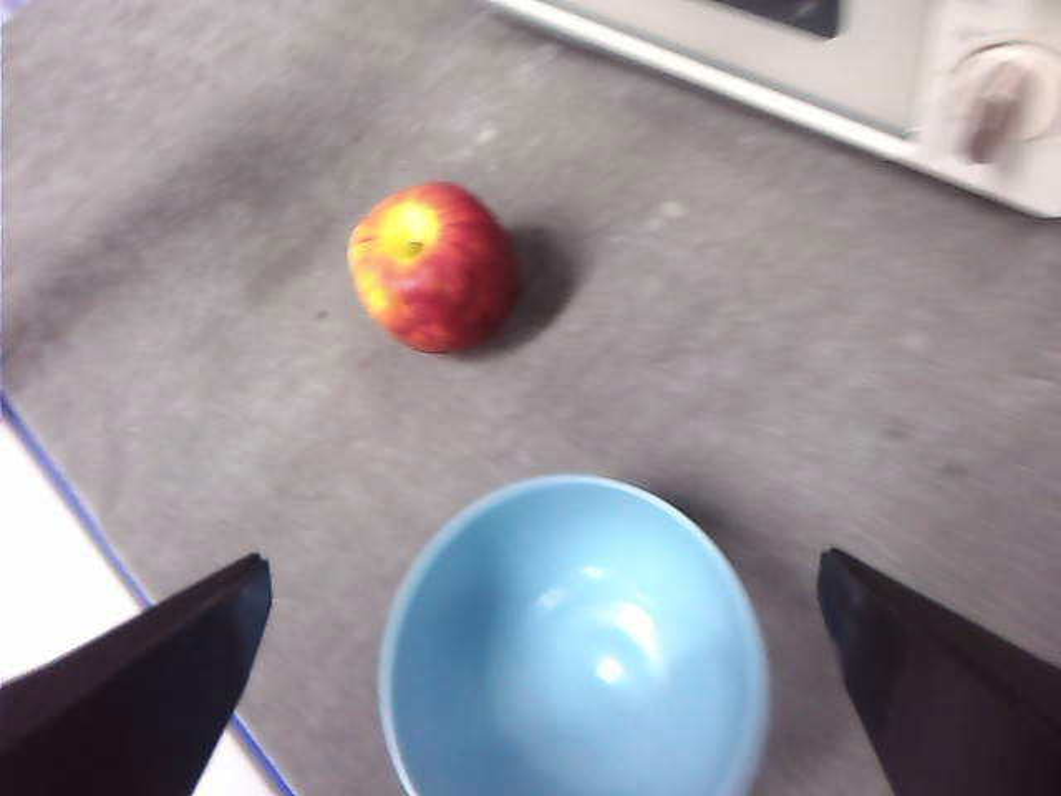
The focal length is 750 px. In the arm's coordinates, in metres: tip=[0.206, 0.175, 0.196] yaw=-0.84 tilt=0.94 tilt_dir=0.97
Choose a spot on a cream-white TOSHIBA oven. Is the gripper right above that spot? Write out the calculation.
Cream-white TOSHIBA oven: at (945, 87)
Spot straight below the gripper: (687, 714)
Offset right in the image: about 0.118 m
Offset up in the image: about 0.193 m
Image right, in the arm's axes = (cos(yaw), sin(yaw)) = (cos(-0.84), sin(-0.84)) = (0.667, -0.745)
Image up, in the arm's axes = (-sin(yaw), cos(yaw)) = (0.745, 0.667)
Move = offset right * image right + offset up * image up = 0.118 * (0.667, -0.745) + 0.193 * (0.745, 0.667) = (0.222, 0.041) m
Goal = tip + move = (0.206, 0.175) + (0.222, 0.041) = (0.428, 0.216) m
Distance to move = sqrt(0.222^2 + 0.041^2) = 0.226 m
Lined up (within 0.02 m)? 0.226 >= 0.02, so no
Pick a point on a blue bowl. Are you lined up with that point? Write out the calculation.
Blue bowl: at (572, 642)
Spot straight below the gripper: (687, 714)
Offset right in the image: about -0.043 m
Offset up in the image: about 0.027 m
Image right, in the arm's axes = (cos(yaw), sin(yaw)) = (cos(-0.84), sin(-0.84)) = (0.667, -0.745)
Image up, in the arm's axes = (-sin(yaw), cos(yaw)) = (0.745, 0.667)
Move = offset right * image right + offset up * image up = -0.043 * (0.667, -0.745) + 0.027 * (0.745, 0.667) = (-0.009, 0.050) m
Goal = tip + move = (0.206, 0.175) + (-0.009, 0.050) = (0.197, 0.225) m
Distance to move = sqrt((-0.009)^2 + 0.050^2) = 0.051 m
Lined up (within 0.02 m)? 0.051 >= 0.02, so no
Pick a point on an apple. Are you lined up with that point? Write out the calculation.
Apple: at (433, 261)
Spot straight below the gripper: (687, 714)
Offset right in the image: about -0.082 m
Offset up in the image: about 0.170 m
Image right, in the arm's axes = (cos(yaw), sin(yaw)) = (cos(-0.84), sin(-0.84)) = (0.667, -0.745)
Image up, in the arm's axes = (-sin(yaw), cos(yaw)) = (0.745, 0.667)
Move = offset right * image right + offset up * image up = -0.082 * (0.667, -0.745) + 0.170 * (0.745, 0.667) = (0.072, 0.174) m
Goal = tip + move = (0.206, 0.175) + (0.072, 0.174) = (0.278, 0.349) m
Distance to move = sqrt(0.072^2 + 0.174^2) = 0.188 m
Lined up (within 0.02 m)? 0.188 >= 0.02, so no
